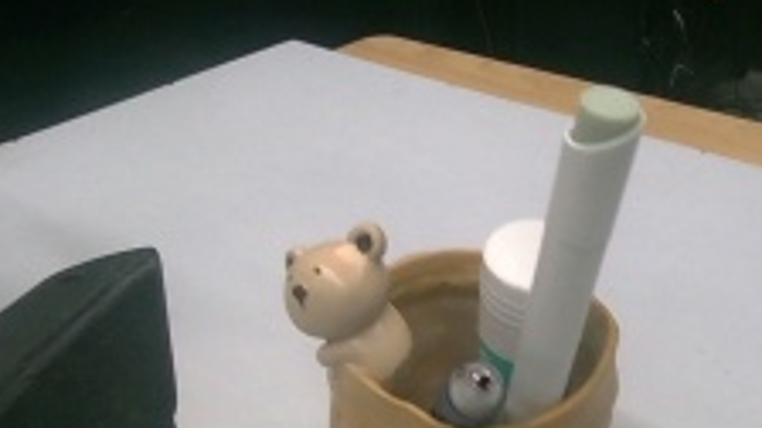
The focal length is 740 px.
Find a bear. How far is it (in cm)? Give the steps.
Position in the image: (335, 280)
Opposite edges: (328, 241), (361, 370)
Span in the image = sqrt((361 - 328)**2 + (370 - 241)**2) = 133 px
Physical span ~ 3.3 cm
Depth = focal length * physical span / span in the image = 740 * 3.3 / 133 = 18.4 cm
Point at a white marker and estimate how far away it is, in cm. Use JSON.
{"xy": [600, 140], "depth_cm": 12.2}
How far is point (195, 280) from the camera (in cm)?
35.8
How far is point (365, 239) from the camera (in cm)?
18.4
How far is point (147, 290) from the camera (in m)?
0.08
